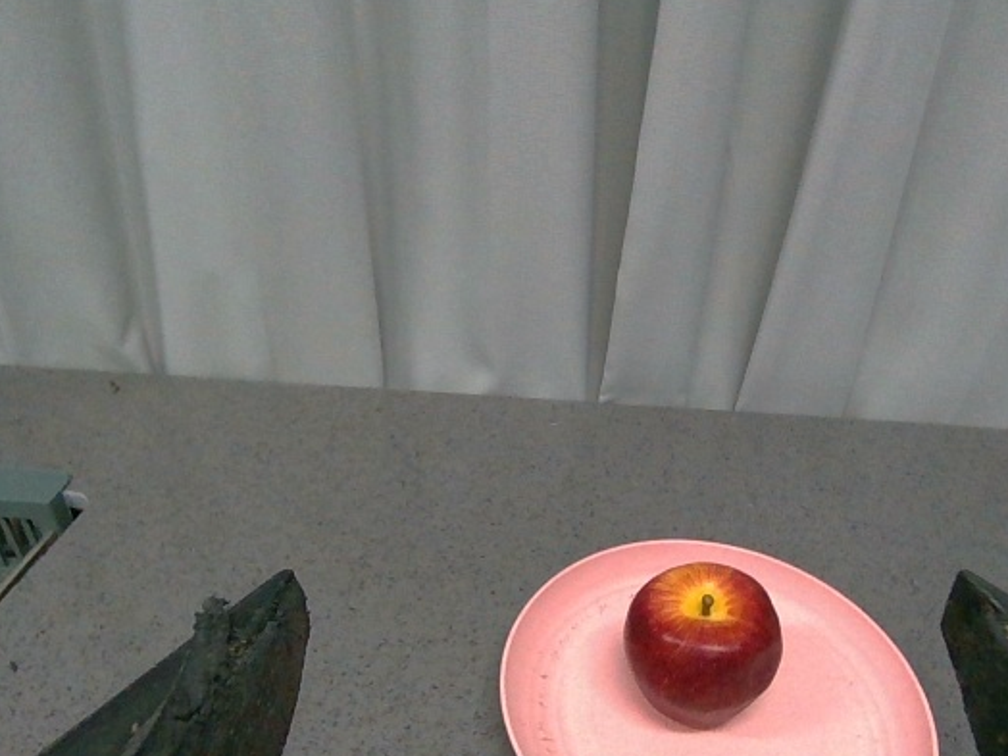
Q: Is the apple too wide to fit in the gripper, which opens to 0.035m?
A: Yes
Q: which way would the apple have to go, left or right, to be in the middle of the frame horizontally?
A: Left
